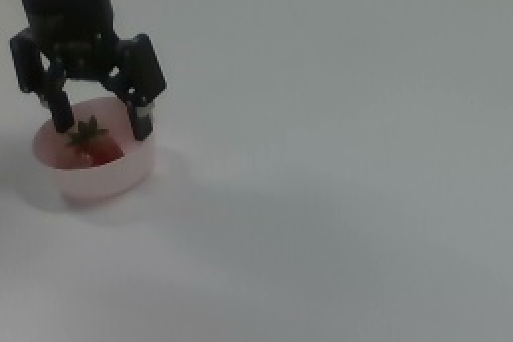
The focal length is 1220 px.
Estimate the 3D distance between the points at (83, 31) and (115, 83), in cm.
6.0
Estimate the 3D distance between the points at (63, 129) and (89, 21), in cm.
14.8
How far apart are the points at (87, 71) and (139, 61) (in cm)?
5.4
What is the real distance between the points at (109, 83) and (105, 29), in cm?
5.1
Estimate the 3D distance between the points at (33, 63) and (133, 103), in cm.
11.8
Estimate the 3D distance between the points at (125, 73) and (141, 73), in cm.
3.5
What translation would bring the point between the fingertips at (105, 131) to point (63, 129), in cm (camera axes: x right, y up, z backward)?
-4.3, 0.1, -0.9
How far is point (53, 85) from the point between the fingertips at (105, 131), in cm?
6.8
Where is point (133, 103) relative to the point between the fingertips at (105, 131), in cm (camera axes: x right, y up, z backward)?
3.8, 3.0, 5.1
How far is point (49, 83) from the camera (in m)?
1.155
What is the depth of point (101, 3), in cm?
110.8
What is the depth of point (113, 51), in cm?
112.0
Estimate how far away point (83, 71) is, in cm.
112.6
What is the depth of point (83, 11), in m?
1.091
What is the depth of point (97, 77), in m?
1.126
